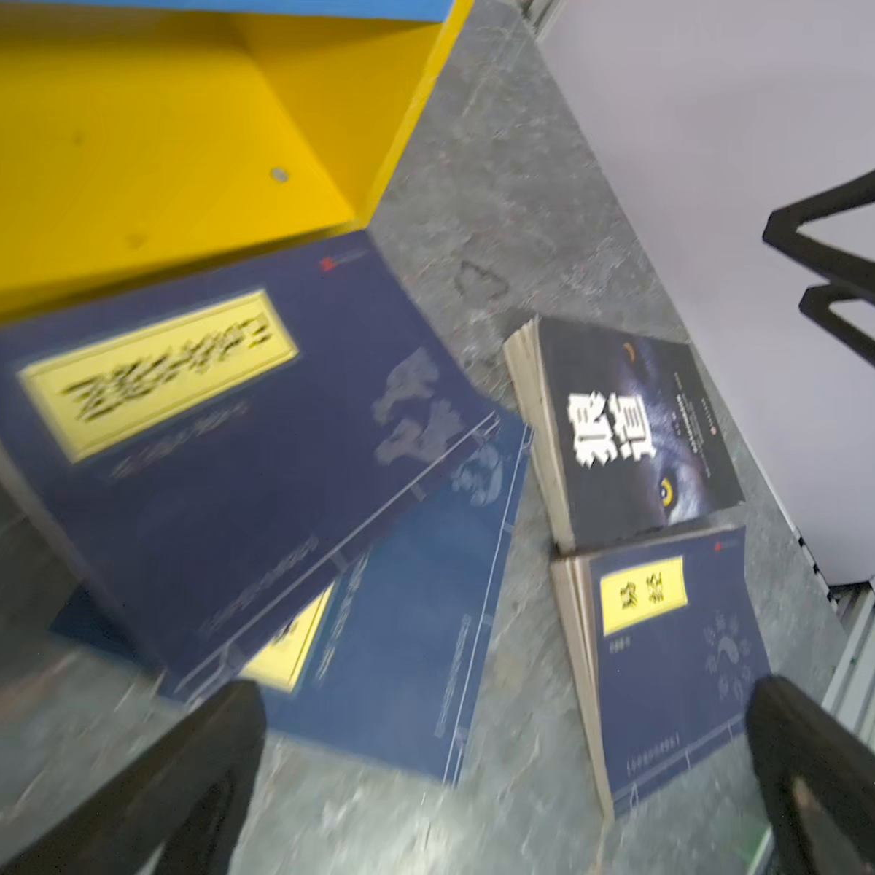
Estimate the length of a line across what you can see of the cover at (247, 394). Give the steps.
Real size ≈ 17.8 cm
Opposite edges: (62, 530), (398, 284)
Size in the image = √((398 - 62)² + (530 - 284)²) = 416 px
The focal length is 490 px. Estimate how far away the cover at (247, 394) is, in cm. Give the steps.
Distance from the camera = focal length × real size / size in the image = 490 × 17.8 / 416 = 21.0 cm
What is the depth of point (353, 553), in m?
0.220
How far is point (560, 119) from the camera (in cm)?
50.4
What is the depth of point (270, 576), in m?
0.196
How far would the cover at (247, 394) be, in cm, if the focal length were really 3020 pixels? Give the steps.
Distance from the camera = focal length × real size / size in the image = 3020 × 17.8 / 416 = 129.2 cm
